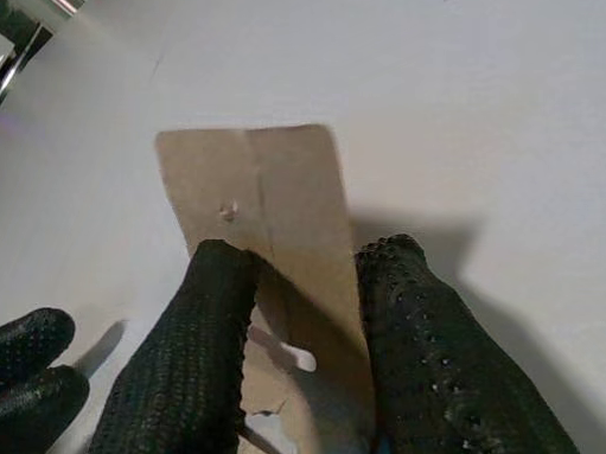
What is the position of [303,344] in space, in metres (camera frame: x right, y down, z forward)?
(0.000, 0.025, 0.102)

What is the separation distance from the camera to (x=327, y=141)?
78 mm

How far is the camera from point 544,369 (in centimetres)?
9.1

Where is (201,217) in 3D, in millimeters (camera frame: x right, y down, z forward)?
(-22, -2, 103)

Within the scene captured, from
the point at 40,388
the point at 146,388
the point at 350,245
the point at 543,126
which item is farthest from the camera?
the point at 40,388

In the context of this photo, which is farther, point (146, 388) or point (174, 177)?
point (174, 177)

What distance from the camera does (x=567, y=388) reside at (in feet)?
0.285

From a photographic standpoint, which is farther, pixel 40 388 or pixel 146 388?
pixel 40 388

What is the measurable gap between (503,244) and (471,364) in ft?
0.170

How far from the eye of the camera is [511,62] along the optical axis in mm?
135

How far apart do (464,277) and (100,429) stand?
8.0 cm

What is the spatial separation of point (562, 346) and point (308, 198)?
0.178ft

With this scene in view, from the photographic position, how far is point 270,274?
0.323ft

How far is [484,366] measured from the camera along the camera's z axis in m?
0.062

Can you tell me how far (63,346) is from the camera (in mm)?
211

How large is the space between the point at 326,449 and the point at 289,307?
0.098 ft

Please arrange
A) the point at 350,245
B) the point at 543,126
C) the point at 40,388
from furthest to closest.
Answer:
the point at 40,388, the point at 543,126, the point at 350,245

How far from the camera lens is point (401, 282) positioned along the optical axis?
0.255 feet

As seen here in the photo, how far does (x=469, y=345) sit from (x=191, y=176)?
0.063 m

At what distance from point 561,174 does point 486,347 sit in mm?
59

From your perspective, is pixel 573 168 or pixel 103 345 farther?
pixel 103 345

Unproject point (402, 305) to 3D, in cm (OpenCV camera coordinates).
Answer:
(1.5, 1.2, 7.5)

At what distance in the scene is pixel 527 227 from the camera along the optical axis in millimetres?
106
